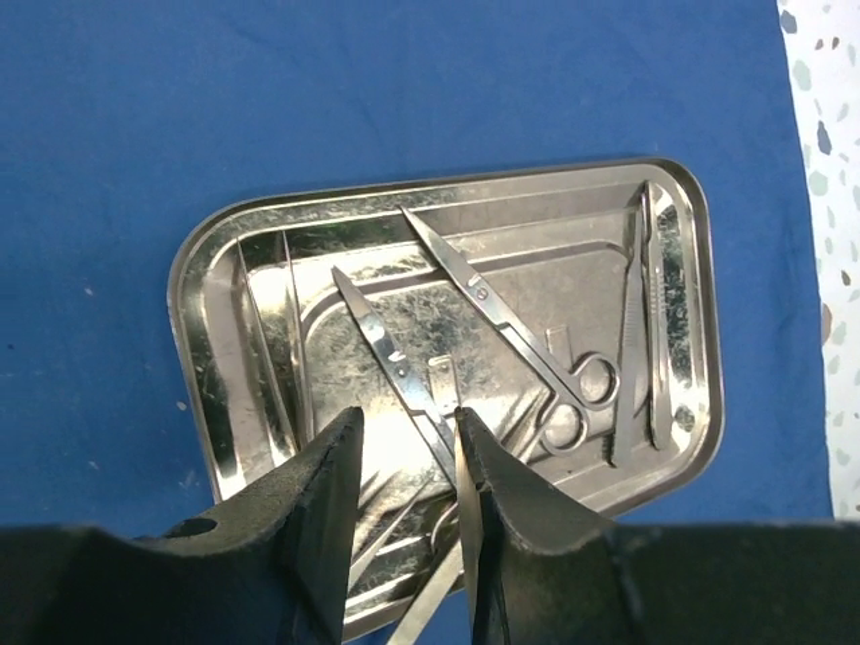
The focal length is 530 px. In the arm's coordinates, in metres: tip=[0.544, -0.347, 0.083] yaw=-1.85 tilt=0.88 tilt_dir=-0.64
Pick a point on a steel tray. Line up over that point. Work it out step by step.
Steel tray: pixel (276, 356)
Where the gripper would land: (357, 386)
Offset right in the image ~ -0.030 m
Offset up in the image ~ 0.013 m
Image right, in the arm's axes = (cos(yaw), sin(yaw)) = (cos(-1.85), sin(-1.85)) = (-0.276, -0.961)
Image up, in the arm's axes = (-sin(yaw), cos(yaw)) = (0.961, -0.276)
Move = offset right * image right + offset up * image up = -0.030 * (-0.276, -0.961) + 0.013 * (0.961, -0.276) = (0.021, 0.025) m
New position = tip + move = (0.544, -0.347) + (0.021, 0.025) = (0.565, -0.322) m
Length of the move = sqrt(0.021**2 + 0.025**2) = 0.033 m
Lined up before the move (within 0.02 m)? 0.033 >= 0.02, so no
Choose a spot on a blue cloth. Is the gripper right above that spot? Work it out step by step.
Blue cloth: pixel (153, 114)
Where the gripper would land: (357, 386)
Offset right in the image ~ -0.067 m
Offset up in the image ~ 0.092 m
Image right, in the arm's axes = (cos(yaw), sin(yaw)) = (cos(-1.85), sin(-1.85)) = (-0.276, -0.961)
Image up, in the arm's axes = (-sin(yaw), cos(yaw)) = (0.961, -0.276)
Move = offset right * image right + offset up * image up = -0.067 * (-0.276, -0.961) + 0.092 * (0.961, -0.276) = (0.107, 0.039) m
New position = tip + move = (0.544, -0.347) + (0.107, 0.039) = (0.651, -0.308) m
Length of the move = sqrt(0.107**2 + 0.039**2) = 0.114 m
Lined up (within 0.02 m)? 0.114 >= 0.02, so no
